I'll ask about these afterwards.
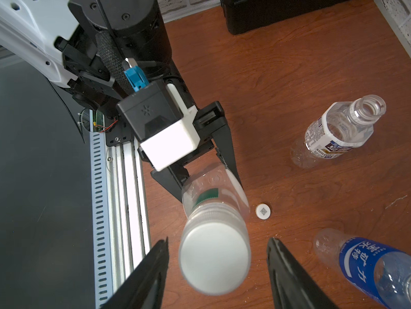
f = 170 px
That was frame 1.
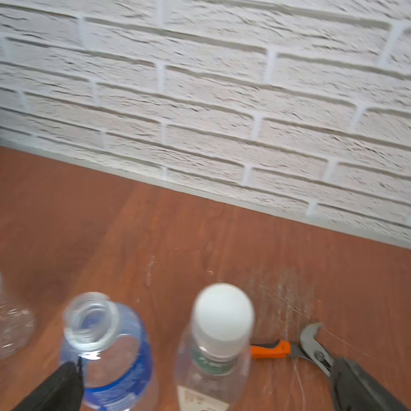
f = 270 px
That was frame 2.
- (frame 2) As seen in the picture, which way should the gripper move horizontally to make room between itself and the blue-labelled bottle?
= right
